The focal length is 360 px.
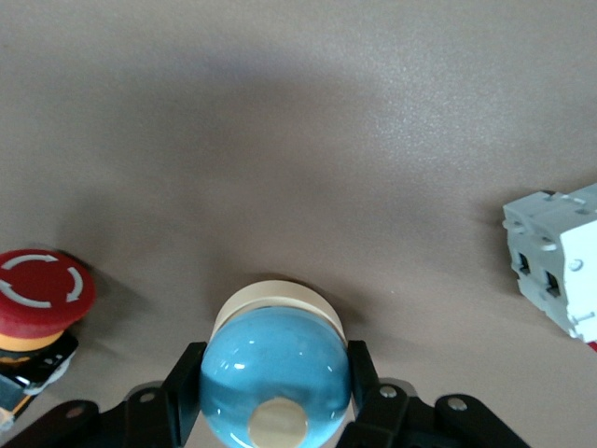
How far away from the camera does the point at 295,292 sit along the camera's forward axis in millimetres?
143

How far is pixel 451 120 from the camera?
0.425ft

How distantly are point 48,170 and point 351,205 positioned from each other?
11.8 cm

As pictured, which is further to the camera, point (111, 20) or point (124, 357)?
point (124, 357)

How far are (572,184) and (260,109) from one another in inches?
4.73

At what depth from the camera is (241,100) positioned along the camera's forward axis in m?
0.129

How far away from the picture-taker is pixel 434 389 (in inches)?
6.55

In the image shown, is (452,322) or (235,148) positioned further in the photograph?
(452,322)

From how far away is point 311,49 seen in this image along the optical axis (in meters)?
0.123

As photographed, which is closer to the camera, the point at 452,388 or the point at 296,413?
the point at 296,413

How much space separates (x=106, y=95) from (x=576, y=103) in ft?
0.551

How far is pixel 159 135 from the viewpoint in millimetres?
133

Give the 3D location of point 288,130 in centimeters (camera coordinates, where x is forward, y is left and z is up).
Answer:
(13.2, 0.4, 3.5)

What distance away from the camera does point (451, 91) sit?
12.6 centimetres

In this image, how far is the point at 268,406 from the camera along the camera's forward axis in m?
0.114

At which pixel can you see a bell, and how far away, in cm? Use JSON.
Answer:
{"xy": [276, 374], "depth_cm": 11.8}

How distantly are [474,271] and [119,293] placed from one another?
150mm

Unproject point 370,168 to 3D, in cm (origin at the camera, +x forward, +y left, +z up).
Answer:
(13.6, -2.6, 2.1)
